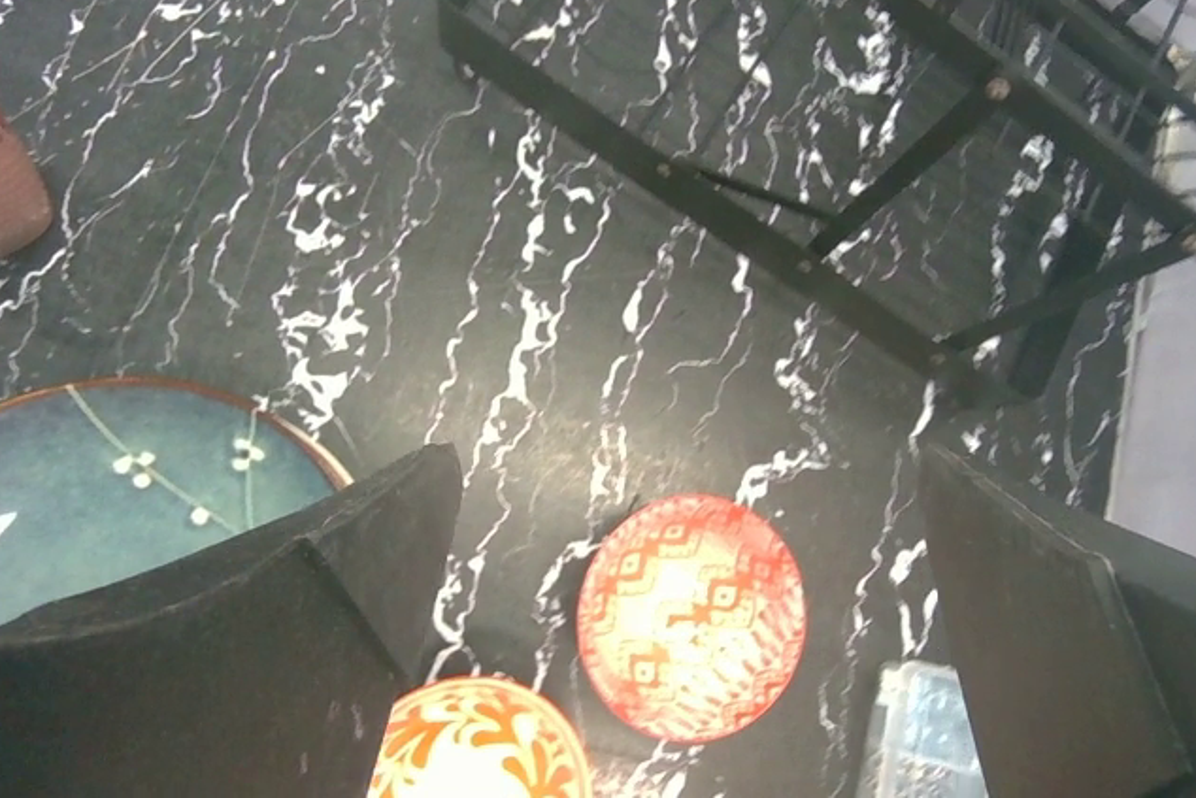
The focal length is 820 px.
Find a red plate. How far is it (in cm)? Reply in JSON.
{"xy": [693, 610], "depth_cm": 44.1}
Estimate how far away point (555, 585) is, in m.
0.447
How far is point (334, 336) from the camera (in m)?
0.442
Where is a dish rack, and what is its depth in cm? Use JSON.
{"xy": [910, 104], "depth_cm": 57.3}
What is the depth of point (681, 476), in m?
0.477
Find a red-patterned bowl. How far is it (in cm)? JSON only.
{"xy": [481, 740], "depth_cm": 40.7}
